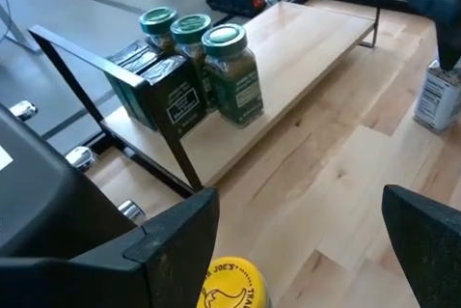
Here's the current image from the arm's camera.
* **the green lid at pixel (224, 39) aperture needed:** 4.2cm.
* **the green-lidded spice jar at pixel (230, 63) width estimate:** 5.1cm.
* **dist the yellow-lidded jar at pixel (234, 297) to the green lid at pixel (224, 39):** 23.1cm.
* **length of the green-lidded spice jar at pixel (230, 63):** 11.1cm.
